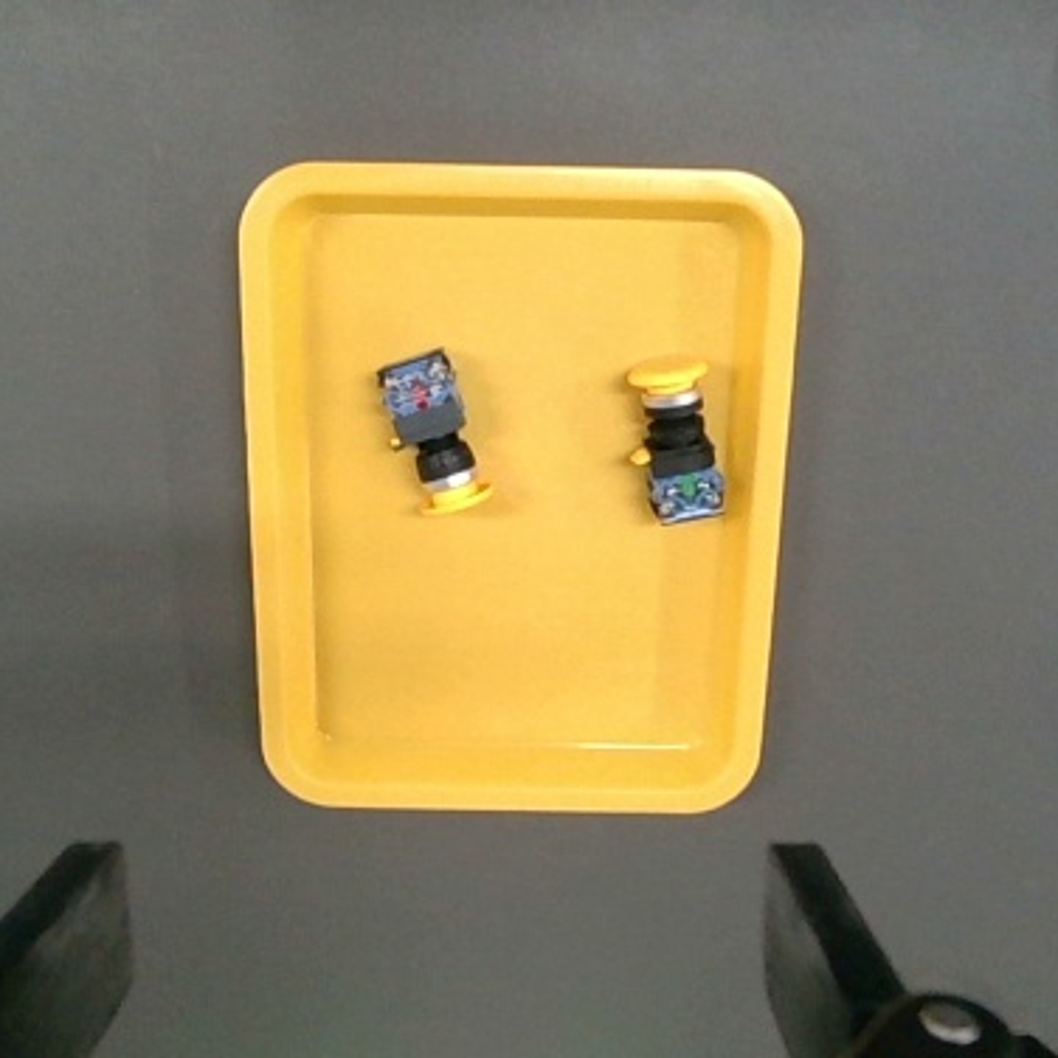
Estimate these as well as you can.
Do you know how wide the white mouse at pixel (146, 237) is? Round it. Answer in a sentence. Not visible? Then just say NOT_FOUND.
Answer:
NOT_FOUND
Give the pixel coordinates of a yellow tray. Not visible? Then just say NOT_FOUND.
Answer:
(516, 665)
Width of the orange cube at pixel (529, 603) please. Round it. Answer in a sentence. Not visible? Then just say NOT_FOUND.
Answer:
NOT_FOUND
